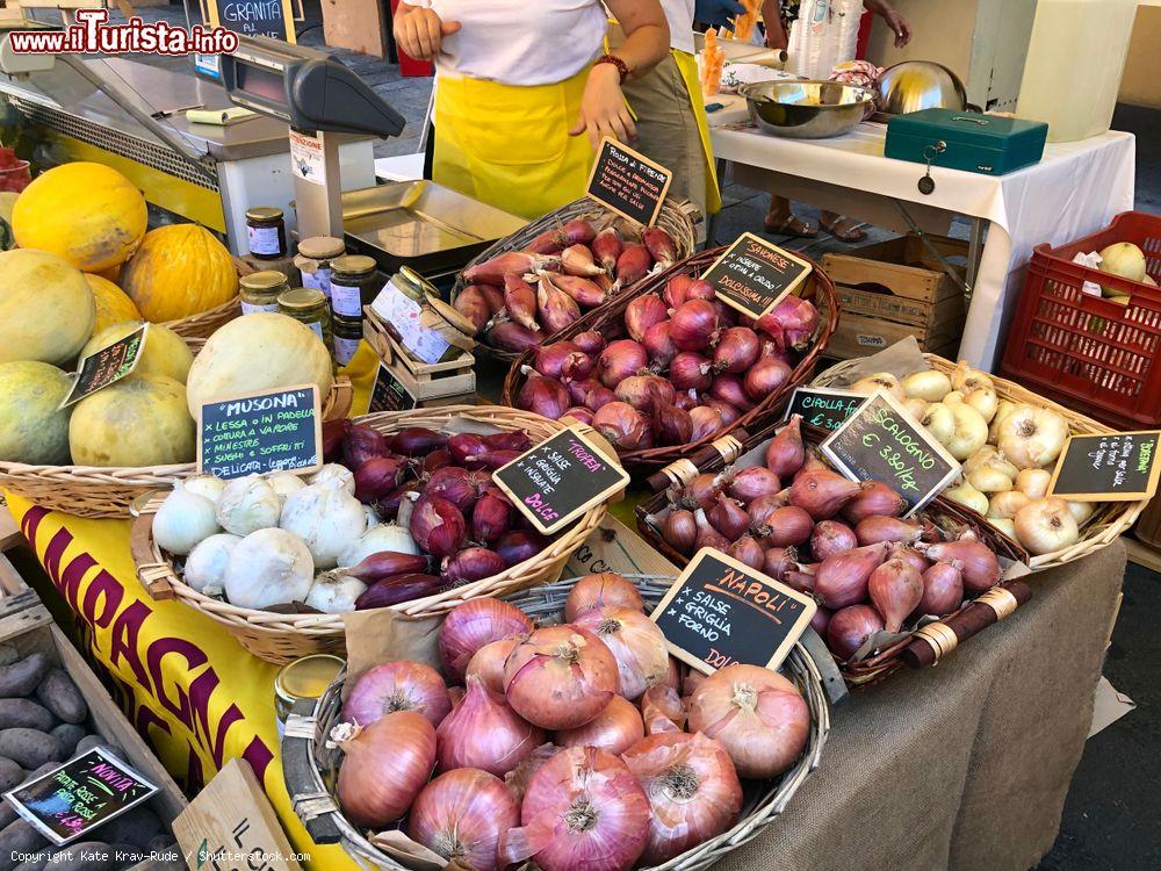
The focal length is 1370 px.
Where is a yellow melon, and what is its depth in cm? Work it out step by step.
Location: (81, 215)
Endpoints: (12, 209), (145, 222)
Size in pixels = √((145 − 12)² + (222 − 209)²) = 134 px
Physical size ≈ 18.8 cm
Distance from the camera = focal length × physical size ÷ size in pixels = 1370 × 18.8 ÷ 134 = 192.2 cm
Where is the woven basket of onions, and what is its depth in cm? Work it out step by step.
Location: (353, 531)
Endpoints: (141, 576), (604, 506)
Size in pixels = √((604 − 141)² + (576 − 506)²) = 468 px
Physical size ≈ 48.8 cm
Distance from the camera = focal length × physical size ÷ size in pixels = 1370 × 48.8 ÷ 468 = 142.9 cm
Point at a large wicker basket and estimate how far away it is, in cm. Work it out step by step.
Location: (329, 628)
Endpoints: (154, 597), (604, 506)
Size in pixels = √((604 − 154)² + (597 − 506)²) = 459 px
Physical size ≈ 46.1 cm
Distance from the camera = focal length × physical size ÷ size in pixels = 1370 × 46.1 ÷ 459 = 137.6 cm
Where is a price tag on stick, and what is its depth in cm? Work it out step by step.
Location: (730, 614)
Endpoints: (656, 607), (809, 623)
Size in pixels = √((809 − 656)² + (623 − 607)²) = 154 px
Physical size ≈ 15.3 cm
Distance from the camera = focal length × physical size ÷ size in pixels = 1370 × 15.3 ÷ 154 = 136.1 cm
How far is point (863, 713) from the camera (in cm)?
141.5
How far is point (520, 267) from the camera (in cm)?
203.9
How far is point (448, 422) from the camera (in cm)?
167.7
